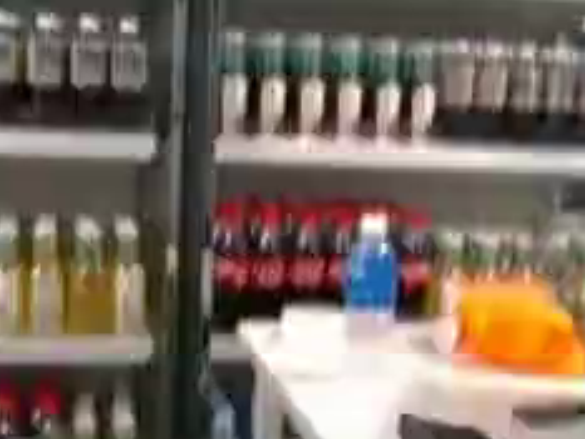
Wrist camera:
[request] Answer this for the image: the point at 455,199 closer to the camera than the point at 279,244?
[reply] No.
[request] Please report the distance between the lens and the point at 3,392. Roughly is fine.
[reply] It's about 5 feet away.
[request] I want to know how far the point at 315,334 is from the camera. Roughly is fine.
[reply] About 4 feet.
